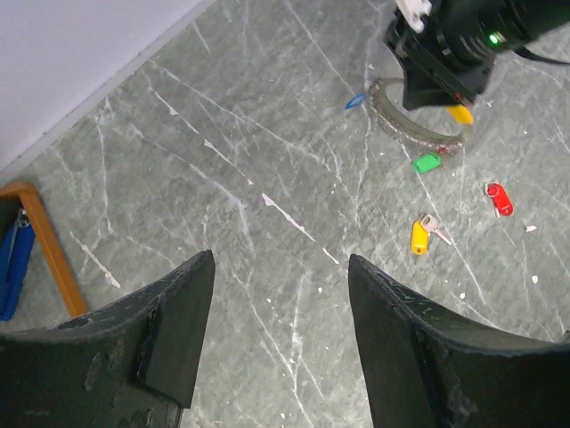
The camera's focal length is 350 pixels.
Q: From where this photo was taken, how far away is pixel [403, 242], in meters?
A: Approx. 0.487 m.
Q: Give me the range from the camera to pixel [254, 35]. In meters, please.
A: Approx. 0.540 m.
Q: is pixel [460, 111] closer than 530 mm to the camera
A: Yes.
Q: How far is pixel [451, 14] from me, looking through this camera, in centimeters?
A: Approx. 26.4 cm.
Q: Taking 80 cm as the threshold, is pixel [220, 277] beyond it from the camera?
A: No.
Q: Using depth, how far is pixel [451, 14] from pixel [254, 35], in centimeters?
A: Approx. 35.1 cm.
